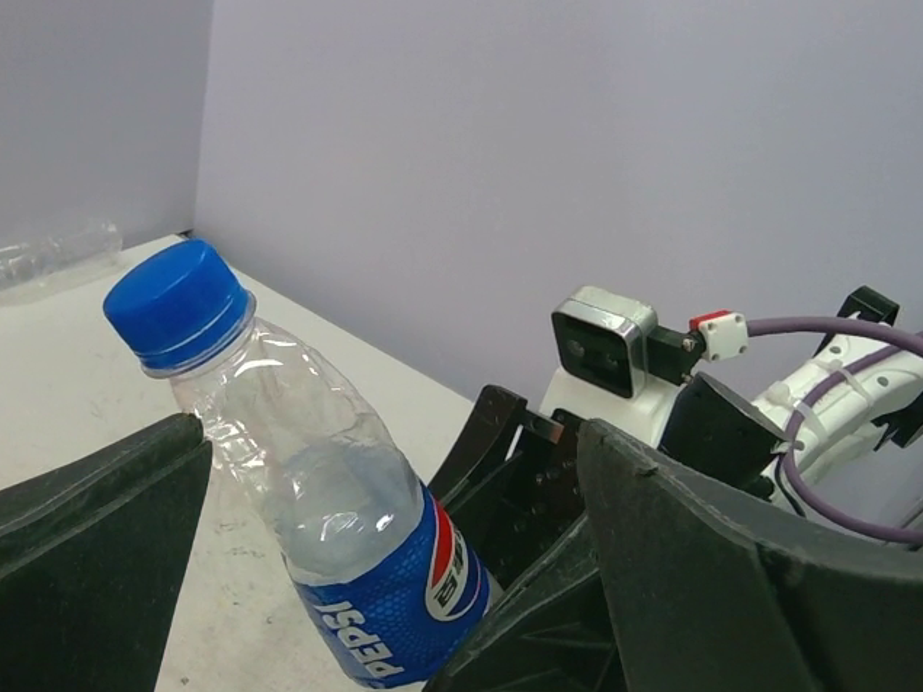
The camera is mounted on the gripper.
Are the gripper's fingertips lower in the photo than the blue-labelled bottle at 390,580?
No.
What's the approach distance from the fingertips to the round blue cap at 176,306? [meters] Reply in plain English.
The approach-axis offset between the TCP and the round blue cap at 176,306 is 0.017 meters.
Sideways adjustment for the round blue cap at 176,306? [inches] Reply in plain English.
The arm's lateral step to align the jaws with the round blue cap at 176,306 is 1.9 inches left.
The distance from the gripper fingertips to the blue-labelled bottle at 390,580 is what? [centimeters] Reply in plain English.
The separation between the fingertips and the blue-labelled bottle at 390,580 measures 5.8 centimeters.
